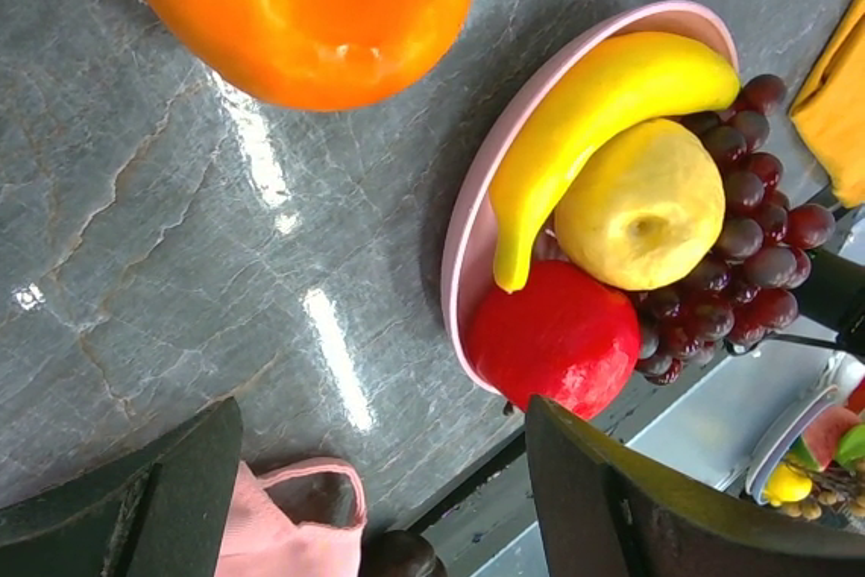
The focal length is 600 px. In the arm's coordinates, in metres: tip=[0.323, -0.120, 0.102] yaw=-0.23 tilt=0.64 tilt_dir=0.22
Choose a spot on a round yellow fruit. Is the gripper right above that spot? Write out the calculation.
Round yellow fruit: at (641, 213)
Spot straight below the gripper: (237, 260)
Offset right in the picture ≈ 0.150 m
Offset up in the picture ≈ 0.002 m
Picture right, in the arm's axes = (cos(yaw), sin(yaw)) = (cos(-0.23), sin(-0.23)) = (0.974, -0.228)
Picture up, in the arm's axes = (-sin(yaw), cos(yaw)) = (0.228, 0.974)
Move = offset right * picture right + offset up * picture up = 0.150 * (0.974, -0.228) + 0.002 * (0.228, 0.974) = (0.147, -0.032) m
New position = tip + move = (0.323, -0.120) + (0.147, -0.032) = (0.470, -0.152) m
Length of the move = sqrt(0.147^2 + (-0.032)^2) = 0.150 m
Lined up (within 0.02 m)? 0.150 >= 0.02, so no
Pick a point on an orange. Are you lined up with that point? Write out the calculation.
Orange: at (304, 38)
Spot straight below the gripper: (237, 260)
Offset right in the picture ≈ 0.004 m
Offset up in the picture ≈ 0.080 m
Picture right, in the arm's axes = (cos(yaw), sin(yaw)) = (cos(-0.23), sin(-0.23)) = (0.974, -0.228)
Picture up, in the arm's axes = (-sin(yaw), cos(yaw)) = (0.228, 0.974)
Move = offset right * picture right + offset up * picture up = 0.004 * (0.974, -0.228) + 0.080 * (0.228, 0.974) = (0.022, 0.077) m
New position = tip + move = (0.323, -0.120) + (0.022, 0.077) = (0.345, -0.043) m
Length of the move = sqrt(0.022^2 + 0.077^2) = 0.080 m
Lined up (within 0.02 m)? 0.080 >= 0.02, so no
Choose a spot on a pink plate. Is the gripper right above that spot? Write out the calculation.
Pink plate: at (459, 277)
Spot straight below the gripper: (237, 260)
Offset right in the picture ≈ 0.082 m
Offset up in the picture ≈ -0.020 m
Picture right, in the arm's axes = (cos(yaw), sin(yaw)) = (cos(-0.23), sin(-0.23)) = (0.974, -0.228)
Picture up, in the arm's axes = (-sin(yaw), cos(yaw)) = (0.228, 0.974)
Move = offset right * picture right + offset up * picture up = 0.082 * (0.974, -0.228) + (-0.020) * (0.228, 0.974) = (0.075, -0.038) m
New position = tip + move = (0.323, -0.120) + (0.075, -0.038) = (0.398, -0.158) m
Length of the move = sqrt(0.075^2 + (-0.038)^2) = 0.084 m
Lined up (within 0.02 m)? 0.084 >= 0.02, so no
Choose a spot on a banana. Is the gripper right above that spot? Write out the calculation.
Banana: at (638, 76)
Spot straight below the gripper: (237, 260)
Offset right in the picture ≈ 0.156 m
Offset up in the picture ≈ 0.051 m
Picture right, in the arm's axes = (cos(yaw), sin(yaw)) = (cos(-0.23), sin(-0.23)) = (0.974, -0.228)
Picture up, in the arm's axes = (-sin(yaw), cos(yaw)) = (0.228, 0.974)
Move = offset right * picture right + offset up * picture up = 0.156 * (0.974, -0.228) + 0.051 * (0.228, 0.974) = (0.164, 0.014) m
New position = tip + move = (0.323, -0.120) + (0.164, 0.014) = (0.487, -0.106) m
Length of the move = sqrt(0.164^2 + 0.014^2) = 0.165 m
Lined up (within 0.02 m)? 0.165 >= 0.02, so no
